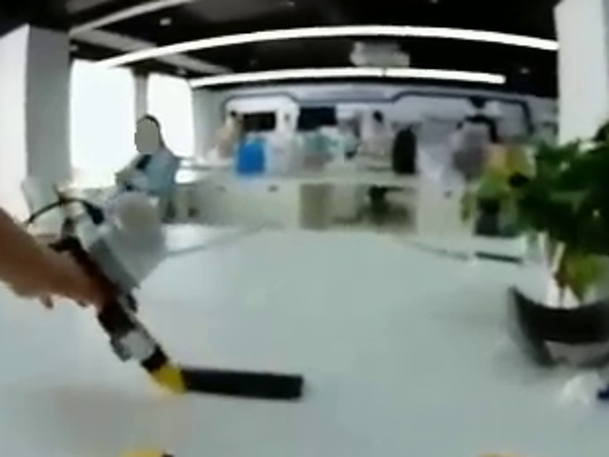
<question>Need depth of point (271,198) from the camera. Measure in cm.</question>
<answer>285.8cm.</answer>
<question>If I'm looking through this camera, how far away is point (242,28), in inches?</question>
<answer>163.7in.</answer>
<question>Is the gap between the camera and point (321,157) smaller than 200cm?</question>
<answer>No.</answer>
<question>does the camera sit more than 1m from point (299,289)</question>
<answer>No.</answer>
